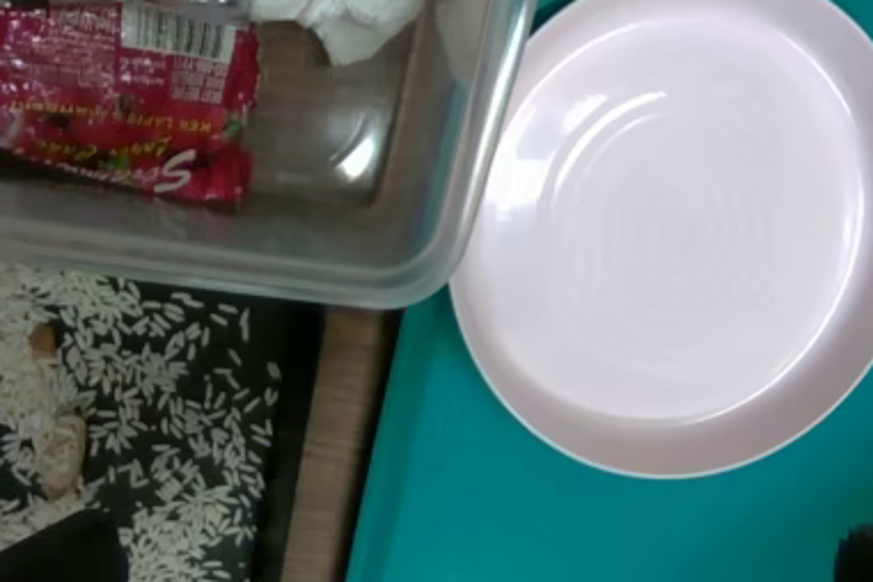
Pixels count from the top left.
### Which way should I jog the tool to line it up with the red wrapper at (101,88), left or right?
Left, that's it.

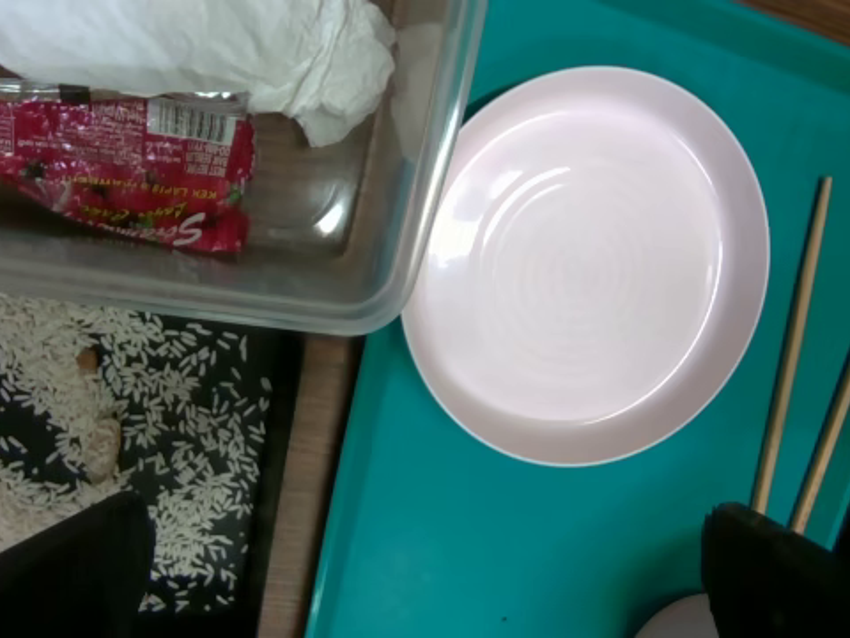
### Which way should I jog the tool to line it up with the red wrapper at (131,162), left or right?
Left, that's it.

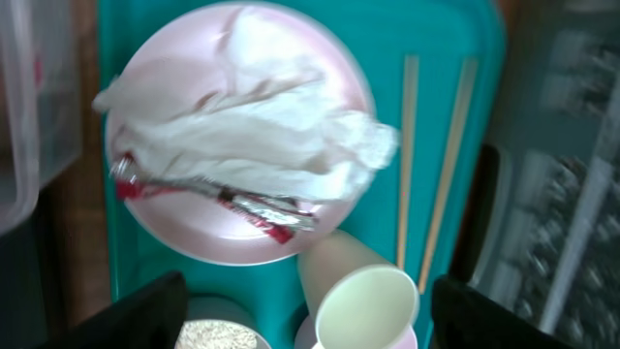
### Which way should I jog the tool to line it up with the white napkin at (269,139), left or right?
Left, that's it.

